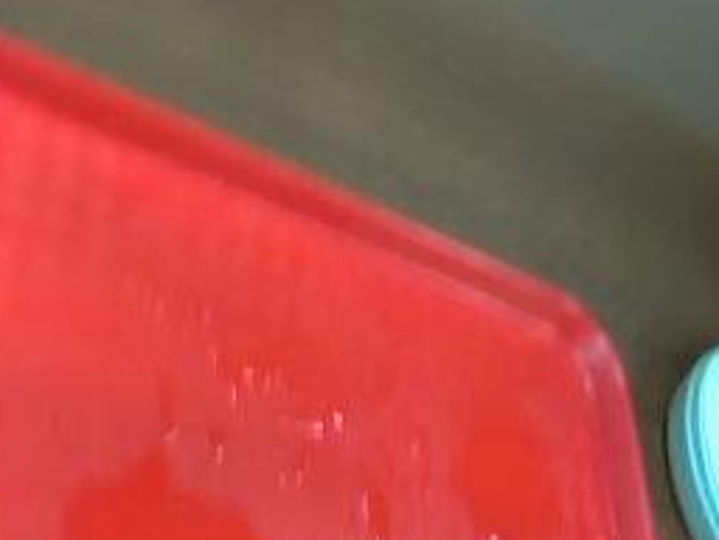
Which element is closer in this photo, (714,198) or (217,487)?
(217,487)

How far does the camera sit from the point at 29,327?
0.312 m

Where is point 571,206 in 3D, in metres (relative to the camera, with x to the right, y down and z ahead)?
(0.128, -0.038, 0.598)

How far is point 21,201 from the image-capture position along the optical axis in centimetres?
33.2

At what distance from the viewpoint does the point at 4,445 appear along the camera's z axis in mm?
287

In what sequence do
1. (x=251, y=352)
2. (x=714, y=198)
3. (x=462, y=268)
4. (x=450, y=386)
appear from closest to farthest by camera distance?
(x=251, y=352), (x=450, y=386), (x=462, y=268), (x=714, y=198)

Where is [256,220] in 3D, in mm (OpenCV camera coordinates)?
(-47, -22, 409)

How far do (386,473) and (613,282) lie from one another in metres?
0.255

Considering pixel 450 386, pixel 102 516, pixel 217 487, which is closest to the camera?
pixel 102 516

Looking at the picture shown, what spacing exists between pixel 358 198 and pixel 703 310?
1.023ft

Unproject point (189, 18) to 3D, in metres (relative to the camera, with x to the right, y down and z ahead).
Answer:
(-0.084, -0.123, 0.445)

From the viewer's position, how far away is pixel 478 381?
462 mm

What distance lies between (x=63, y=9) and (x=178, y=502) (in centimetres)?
22.1

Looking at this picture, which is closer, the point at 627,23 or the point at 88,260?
the point at 88,260

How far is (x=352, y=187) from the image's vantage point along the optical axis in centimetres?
46.8

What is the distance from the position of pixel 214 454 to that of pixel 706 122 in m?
0.577

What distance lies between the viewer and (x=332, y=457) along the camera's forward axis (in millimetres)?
379

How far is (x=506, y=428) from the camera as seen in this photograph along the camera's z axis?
1.506 ft

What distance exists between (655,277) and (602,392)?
0.143 metres

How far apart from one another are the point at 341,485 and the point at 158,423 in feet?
0.283

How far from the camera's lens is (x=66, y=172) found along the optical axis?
35.2 centimetres

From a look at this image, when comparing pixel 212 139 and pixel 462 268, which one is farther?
pixel 462 268

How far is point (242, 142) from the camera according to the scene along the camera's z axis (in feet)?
1.412
